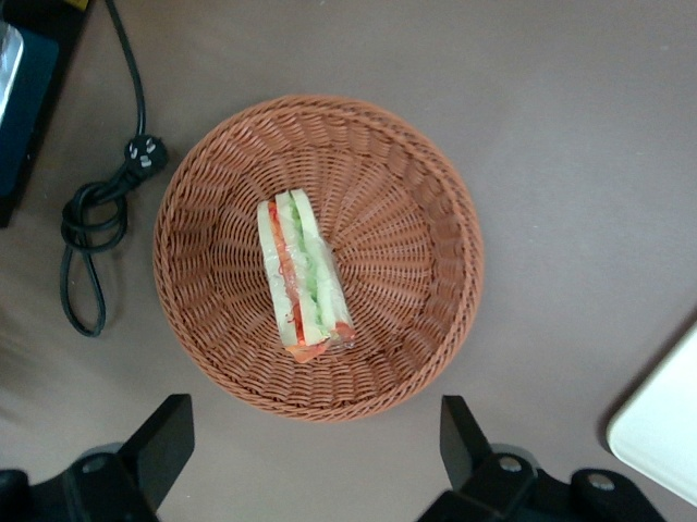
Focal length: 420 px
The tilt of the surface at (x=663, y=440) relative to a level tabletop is 1°.
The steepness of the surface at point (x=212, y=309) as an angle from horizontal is 57°.
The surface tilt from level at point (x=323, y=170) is 7°.
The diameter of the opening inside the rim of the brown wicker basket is 275 millimeters.
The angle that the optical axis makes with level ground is 78°.
